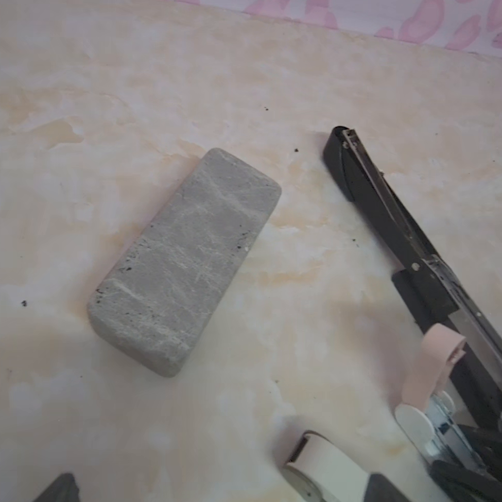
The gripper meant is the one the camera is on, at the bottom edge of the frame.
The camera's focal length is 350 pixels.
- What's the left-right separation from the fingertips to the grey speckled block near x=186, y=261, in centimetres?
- left by 1.8 cm
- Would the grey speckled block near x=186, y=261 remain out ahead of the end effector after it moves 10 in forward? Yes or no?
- no
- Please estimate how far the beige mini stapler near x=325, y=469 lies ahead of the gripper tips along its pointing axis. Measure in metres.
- about 0.067 m
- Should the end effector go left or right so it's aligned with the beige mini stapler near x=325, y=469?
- right
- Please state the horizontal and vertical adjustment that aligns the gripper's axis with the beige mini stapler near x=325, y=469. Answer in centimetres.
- right by 6.0 cm / down by 7.6 cm
